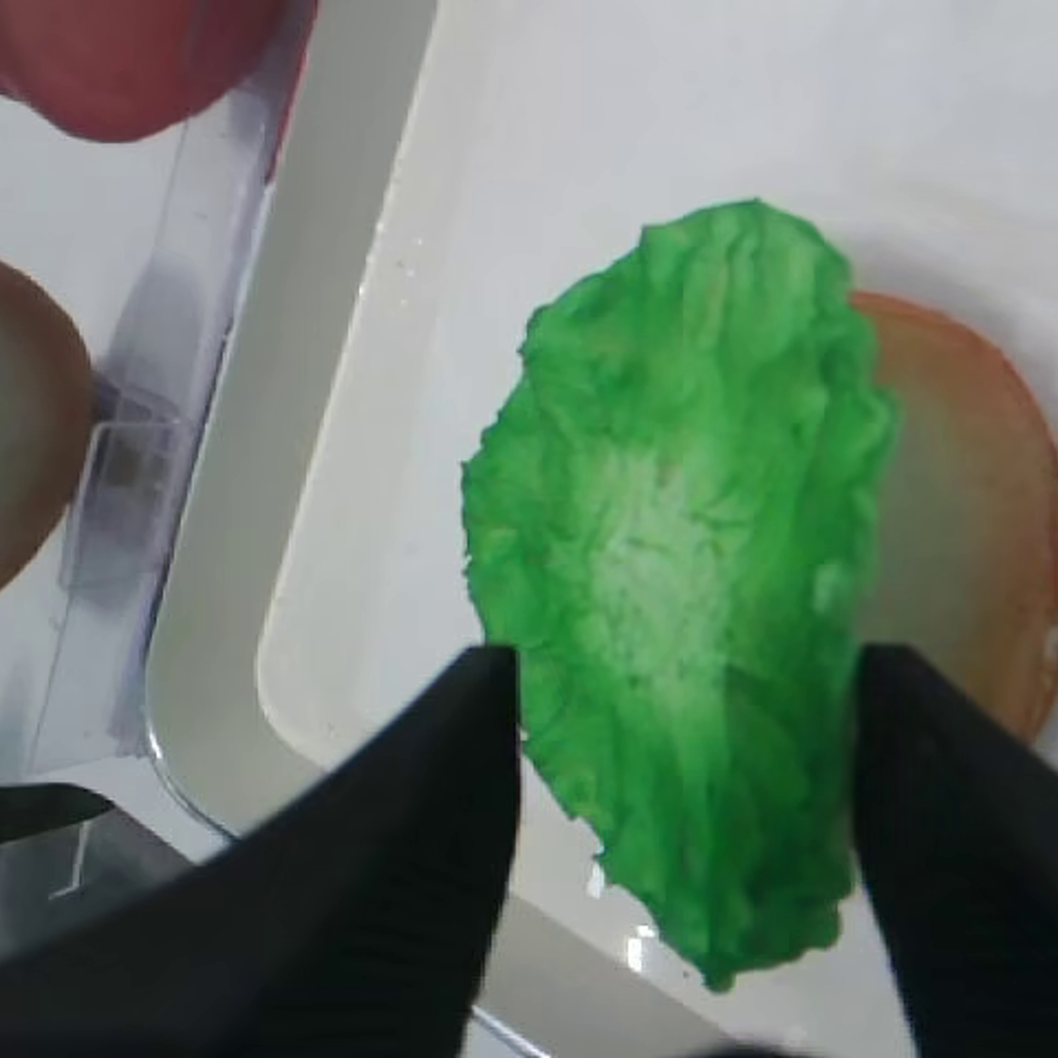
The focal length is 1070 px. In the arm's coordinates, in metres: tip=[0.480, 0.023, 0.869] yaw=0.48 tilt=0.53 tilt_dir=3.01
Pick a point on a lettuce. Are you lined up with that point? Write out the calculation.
Lettuce: at (671, 486)
Where the gripper would land: (685, 716)
Offset right in the image ≈ 0.000 m
Offset up in the image ≈ 0.027 m
Image right, in the arm's axes = (cos(yaw), sin(yaw)) = (cos(0.48), sin(0.48)) = (0.887, 0.462)
Image up, in the arm's axes = (-sin(yaw), cos(yaw)) = (-0.462, 0.887)
Move = offset right · image right + offset up · image up = 0.000 · (0.887, 0.462) + 0.027 · (-0.462, 0.887) = (-0.012, 0.024) m
Target = tip + move = (0.480, 0.023) + (-0.012, 0.024) = (0.468, 0.047) m
Length of the move = √((-0.012)² + 0.024²) = 0.027 m
Lined up (within 0.02 m)? 0.027 ≥ 0.02, so no
